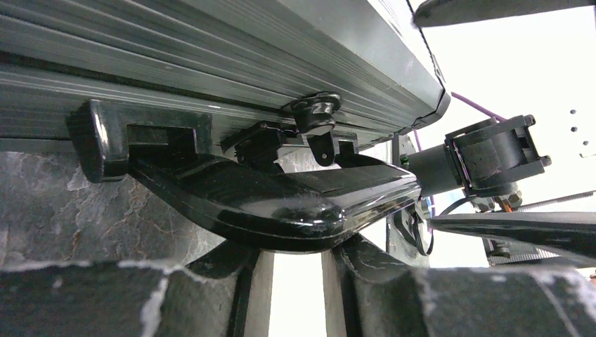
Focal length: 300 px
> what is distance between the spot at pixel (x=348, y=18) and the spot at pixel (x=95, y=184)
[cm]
10.8 centimeters.
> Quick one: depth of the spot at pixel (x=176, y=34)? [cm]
6.8 centimeters.
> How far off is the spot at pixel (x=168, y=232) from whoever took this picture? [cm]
13.1 centimeters.
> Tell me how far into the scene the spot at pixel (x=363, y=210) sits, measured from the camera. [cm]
9.5 centimeters.
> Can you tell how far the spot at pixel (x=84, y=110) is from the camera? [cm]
7.6 centimeters.
